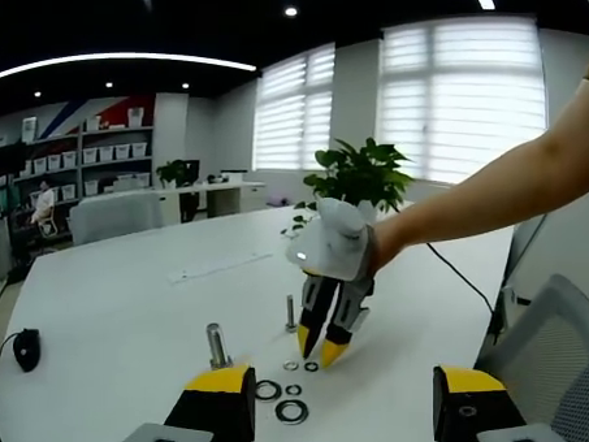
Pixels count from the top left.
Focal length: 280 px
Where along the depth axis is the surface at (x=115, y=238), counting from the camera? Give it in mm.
944 millimetres or so.
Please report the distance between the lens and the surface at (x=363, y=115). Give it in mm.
Around 2771 millimetres.
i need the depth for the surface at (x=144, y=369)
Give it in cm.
The camera is 28.9 centimetres from the surface at (x=144, y=369).
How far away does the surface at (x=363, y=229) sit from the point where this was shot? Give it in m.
That's 0.253 metres.
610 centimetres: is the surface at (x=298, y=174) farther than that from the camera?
No
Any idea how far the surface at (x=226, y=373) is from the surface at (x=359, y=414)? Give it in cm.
About 21.9 centimetres, straight-line.
